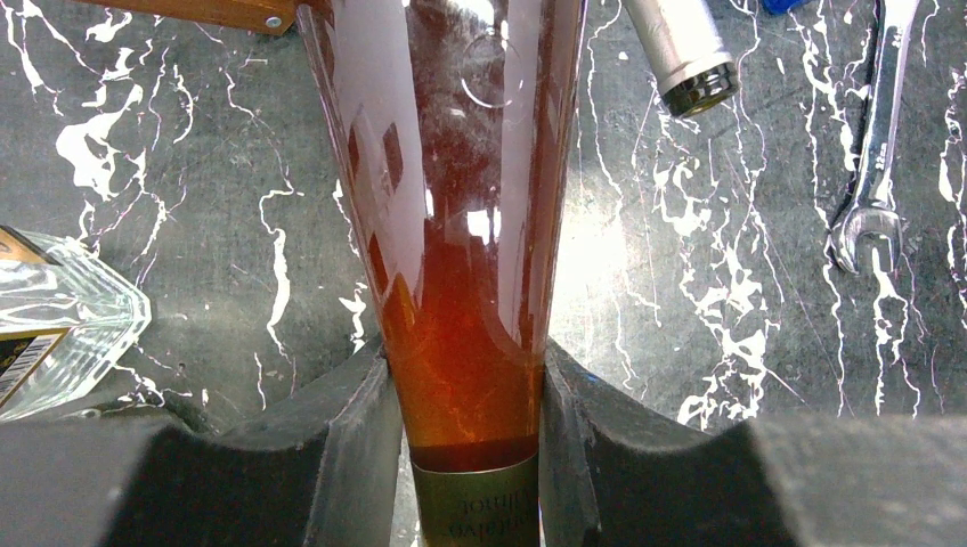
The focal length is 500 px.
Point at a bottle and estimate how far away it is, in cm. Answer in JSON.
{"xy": [75, 313], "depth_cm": 18.4}
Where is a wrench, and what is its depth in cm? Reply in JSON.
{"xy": [868, 221], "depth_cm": 29.9}
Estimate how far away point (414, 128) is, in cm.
9.0
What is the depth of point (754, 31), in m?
0.297
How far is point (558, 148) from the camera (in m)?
0.102
